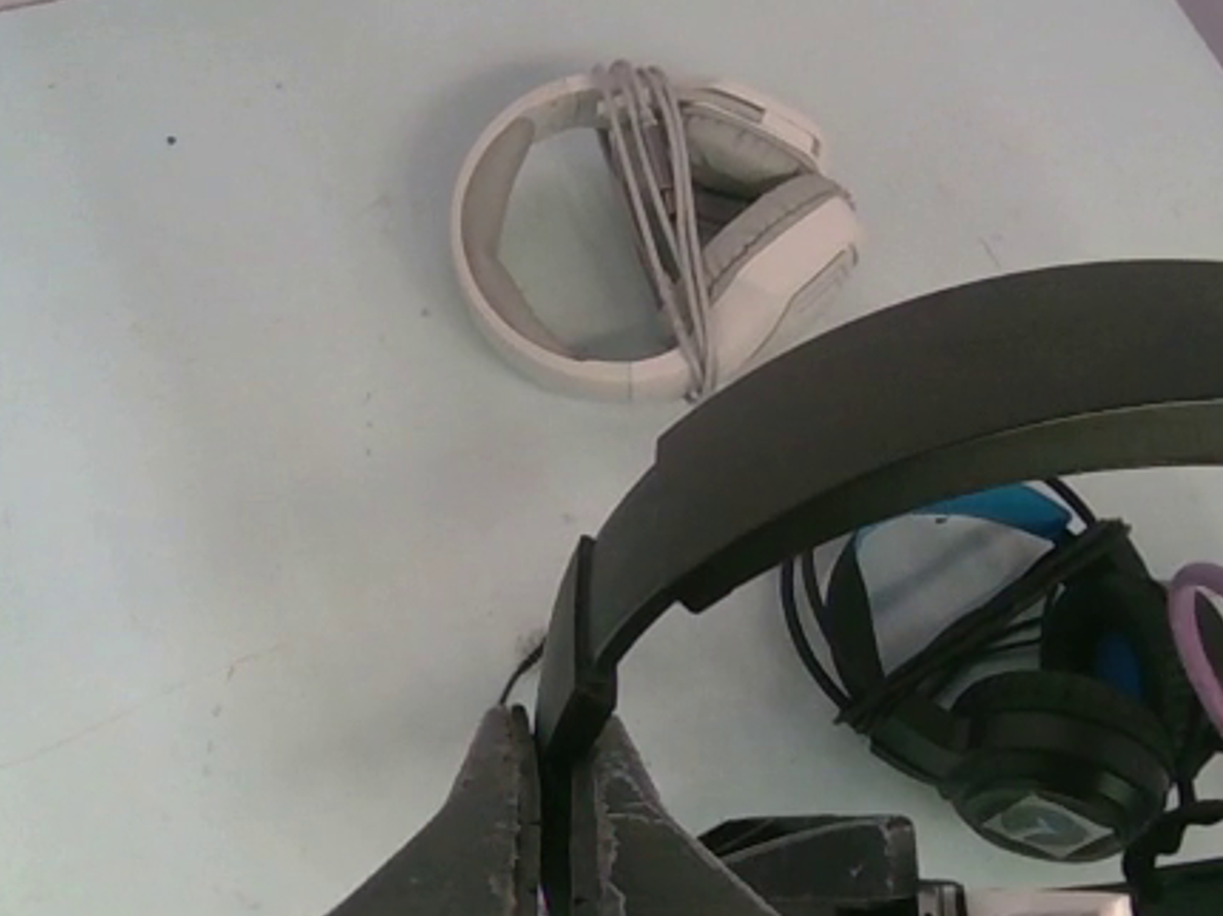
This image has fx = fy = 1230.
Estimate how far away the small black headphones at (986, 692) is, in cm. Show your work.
Physical size ≈ 14.6 cm
Endpoints: (868, 734), (1168, 628)
Apparent size = sqrt((1168 - 868)^2 + (734 - 628)^2) = 318 px
Distance = focal length * physical size / apparent size = 1230 * 14.6 / 318 = 56.5 cm
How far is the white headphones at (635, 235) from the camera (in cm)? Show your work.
Physical size ≈ 19.3 cm
Endpoints: (473, 313), (819, 148)
Apparent size = sqrt((819 - 473)^2 + (313 - 148)^2) = 383 px
Distance = focal length * physical size / apparent size = 1230 * 19.3 / 383 = 62.0 cm
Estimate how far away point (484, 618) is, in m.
0.59
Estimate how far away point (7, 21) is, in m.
0.65
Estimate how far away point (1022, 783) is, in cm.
53.2
